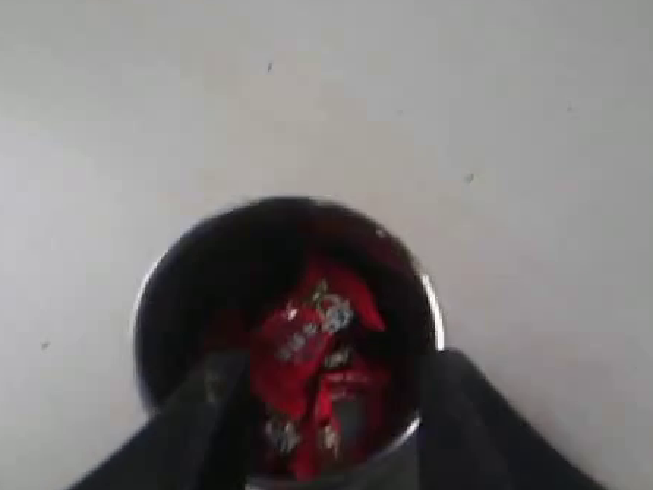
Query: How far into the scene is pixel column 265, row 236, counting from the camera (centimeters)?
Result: Its depth is about 17 cm.
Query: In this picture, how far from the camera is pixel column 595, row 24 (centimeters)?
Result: Looks like 28 cm.
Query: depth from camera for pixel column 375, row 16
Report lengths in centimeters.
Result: It's 28 cm away.
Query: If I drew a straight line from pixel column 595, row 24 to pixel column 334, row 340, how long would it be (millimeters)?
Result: They're about 189 mm apart.
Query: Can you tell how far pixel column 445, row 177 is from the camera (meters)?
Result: Maybe 0.25 m.
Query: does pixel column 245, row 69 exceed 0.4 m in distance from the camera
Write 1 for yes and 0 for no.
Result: 0
